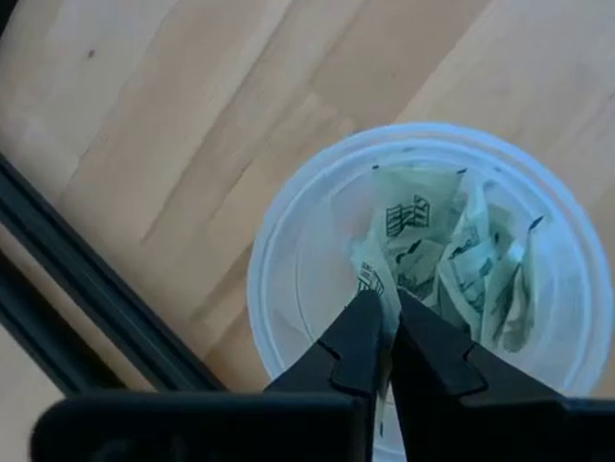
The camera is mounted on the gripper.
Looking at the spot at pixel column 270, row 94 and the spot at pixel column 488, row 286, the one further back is the spot at pixel column 270, row 94.
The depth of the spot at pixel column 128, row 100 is 9.9 inches.
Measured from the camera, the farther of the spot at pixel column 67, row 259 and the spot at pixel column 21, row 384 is the spot at pixel column 21, row 384.
